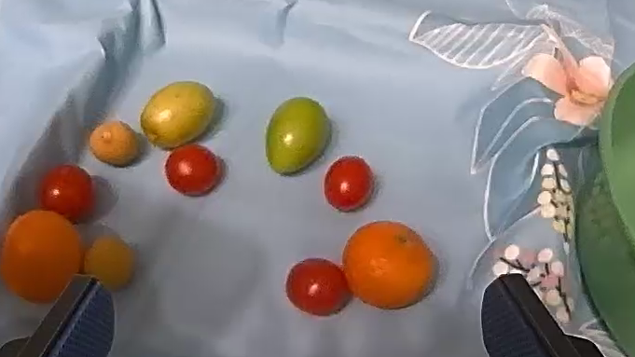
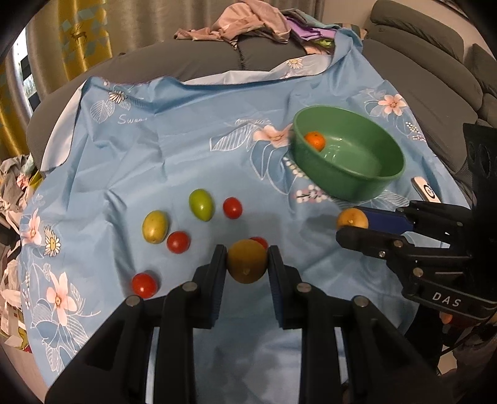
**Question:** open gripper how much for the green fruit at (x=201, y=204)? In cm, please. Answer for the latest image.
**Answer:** 3.3 centimeters

